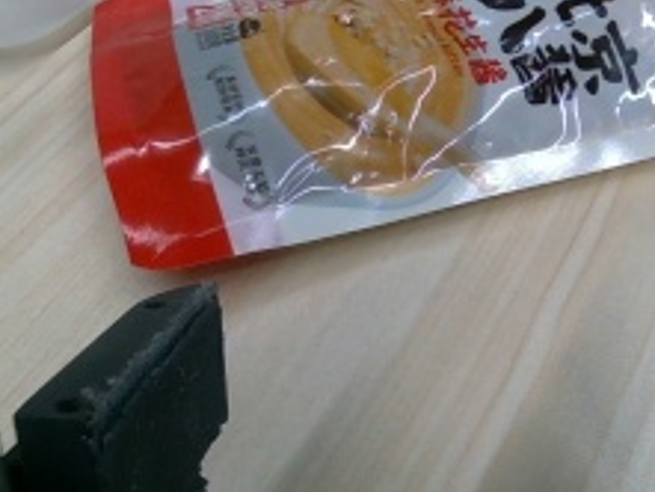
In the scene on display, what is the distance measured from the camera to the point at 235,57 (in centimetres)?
15.2

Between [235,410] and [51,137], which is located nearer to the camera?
[235,410]

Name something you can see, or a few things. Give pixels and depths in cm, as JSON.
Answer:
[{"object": "spouted sauce pouch", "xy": [410, 87], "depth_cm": 14.7}]

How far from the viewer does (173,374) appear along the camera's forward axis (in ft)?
0.26

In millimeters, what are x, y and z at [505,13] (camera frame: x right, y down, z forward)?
(45, -59, 160)

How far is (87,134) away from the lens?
169 millimetres

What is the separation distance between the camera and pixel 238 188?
13.9 cm

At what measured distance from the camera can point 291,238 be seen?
13.8 cm

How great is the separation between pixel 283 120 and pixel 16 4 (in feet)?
0.25

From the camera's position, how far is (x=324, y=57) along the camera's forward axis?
150 millimetres

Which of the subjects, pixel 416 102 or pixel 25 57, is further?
pixel 25 57

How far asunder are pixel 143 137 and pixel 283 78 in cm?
3.2

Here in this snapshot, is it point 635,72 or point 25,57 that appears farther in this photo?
point 25,57

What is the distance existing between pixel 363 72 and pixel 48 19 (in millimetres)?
86

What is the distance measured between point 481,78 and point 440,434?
81 mm

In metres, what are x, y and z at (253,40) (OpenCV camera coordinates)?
(-0.016, -0.047, 0.155)

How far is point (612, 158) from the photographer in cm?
14.9

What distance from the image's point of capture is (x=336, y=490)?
0.12 meters
